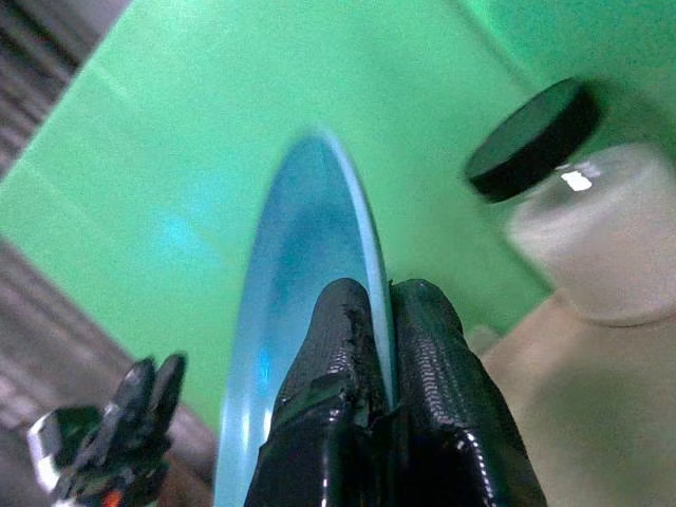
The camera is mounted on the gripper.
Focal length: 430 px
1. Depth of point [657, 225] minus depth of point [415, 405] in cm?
22.1 centimeters
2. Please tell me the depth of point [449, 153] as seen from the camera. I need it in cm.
39.2 centimeters
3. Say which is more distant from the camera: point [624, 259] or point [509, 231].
point [509, 231]
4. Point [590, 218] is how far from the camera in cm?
28.6 centimeters
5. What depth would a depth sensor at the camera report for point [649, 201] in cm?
28.1 centimeters
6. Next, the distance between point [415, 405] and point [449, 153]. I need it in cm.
36.0 centimeters
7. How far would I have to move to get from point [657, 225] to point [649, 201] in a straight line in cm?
1.8 centimeters
